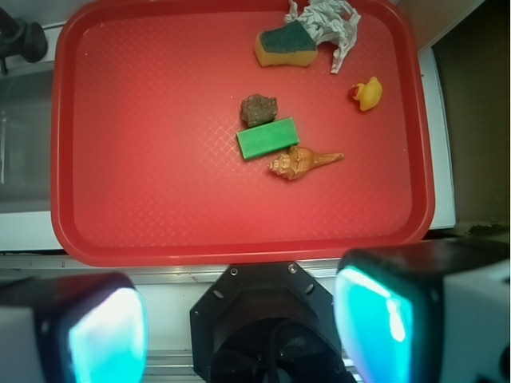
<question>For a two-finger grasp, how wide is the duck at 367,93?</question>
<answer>Approx. 3.0 cm.</answer>
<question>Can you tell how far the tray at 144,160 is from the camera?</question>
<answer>Approx. 28.8 cm.</answer>
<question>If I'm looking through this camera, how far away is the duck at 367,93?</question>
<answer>Approx. 27.1 cm.</answer>
